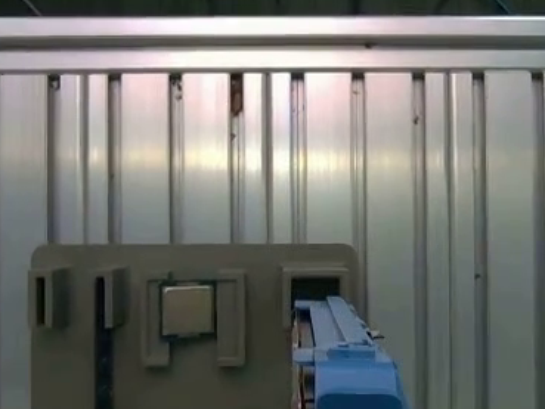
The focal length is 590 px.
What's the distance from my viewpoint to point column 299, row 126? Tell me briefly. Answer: 390 mm or so.
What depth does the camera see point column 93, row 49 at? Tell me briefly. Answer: About 401 mm.
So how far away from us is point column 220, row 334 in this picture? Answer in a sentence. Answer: That's 367 mm.
